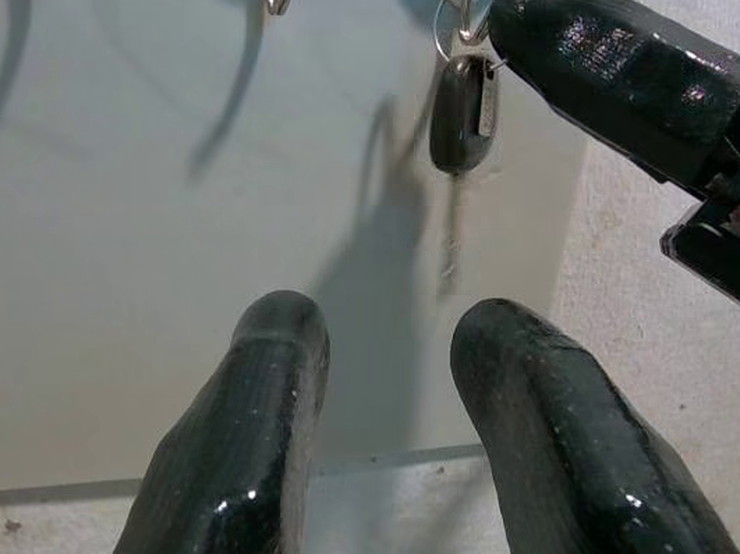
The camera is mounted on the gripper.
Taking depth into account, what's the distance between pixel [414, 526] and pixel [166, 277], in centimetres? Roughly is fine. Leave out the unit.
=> 16
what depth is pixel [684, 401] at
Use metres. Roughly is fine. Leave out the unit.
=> 0.29
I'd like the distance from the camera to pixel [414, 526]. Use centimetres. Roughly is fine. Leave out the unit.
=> 26
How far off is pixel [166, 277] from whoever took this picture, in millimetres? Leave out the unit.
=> 182
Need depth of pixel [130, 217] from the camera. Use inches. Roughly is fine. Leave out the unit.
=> 7
